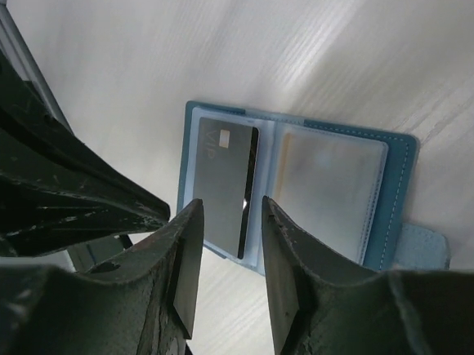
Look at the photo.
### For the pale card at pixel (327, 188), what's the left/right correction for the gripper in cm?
4.9 centimetres to the right, roughly.

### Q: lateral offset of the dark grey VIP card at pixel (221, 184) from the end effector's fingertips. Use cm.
Maybe 1.0 centimetres to the left.

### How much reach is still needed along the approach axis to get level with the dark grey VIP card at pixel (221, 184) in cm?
Still 4.8 centimetres.

